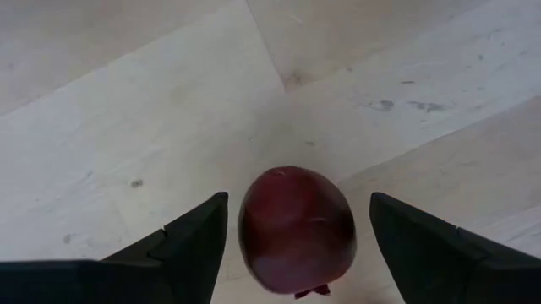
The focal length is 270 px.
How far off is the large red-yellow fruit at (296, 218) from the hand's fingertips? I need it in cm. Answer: 1.9 cm.
